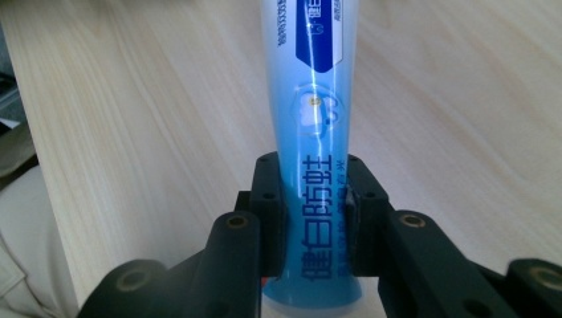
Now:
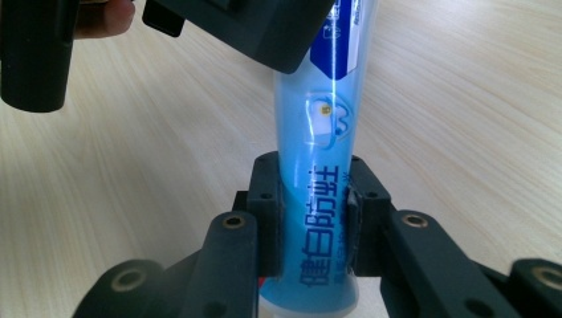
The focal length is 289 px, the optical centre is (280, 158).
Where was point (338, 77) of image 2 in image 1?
moved
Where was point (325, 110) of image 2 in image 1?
moved
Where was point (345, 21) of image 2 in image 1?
moved
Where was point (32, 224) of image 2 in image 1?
[60, 100]
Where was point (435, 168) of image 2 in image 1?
[512, 54]
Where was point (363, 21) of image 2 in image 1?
moved
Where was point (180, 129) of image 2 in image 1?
[204, 0]
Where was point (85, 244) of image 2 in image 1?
[113, 121]
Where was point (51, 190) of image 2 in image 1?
[73, 66]
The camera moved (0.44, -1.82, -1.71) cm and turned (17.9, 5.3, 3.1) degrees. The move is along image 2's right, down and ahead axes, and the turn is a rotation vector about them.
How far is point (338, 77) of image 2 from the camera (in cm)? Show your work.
Same point in image 1: it moved, so can't triangulate
Depth ~ 7.9 cm
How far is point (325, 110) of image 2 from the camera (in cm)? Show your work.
Same point in image 1: it moved, so can't triangulate
Depth ~ 8.1 cm
